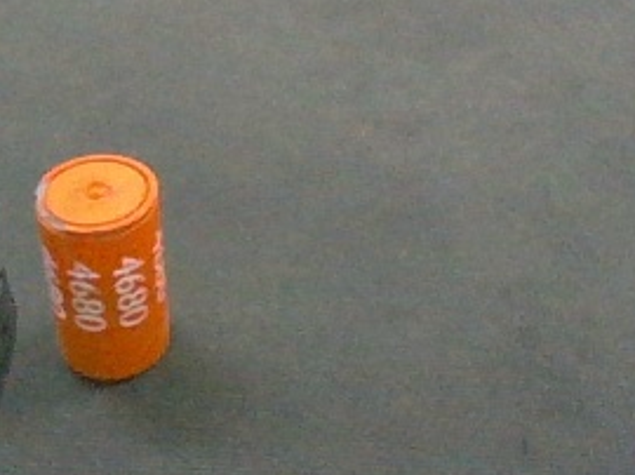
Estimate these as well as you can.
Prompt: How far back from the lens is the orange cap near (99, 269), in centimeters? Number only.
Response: 34.2

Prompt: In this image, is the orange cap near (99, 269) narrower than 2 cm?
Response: No.

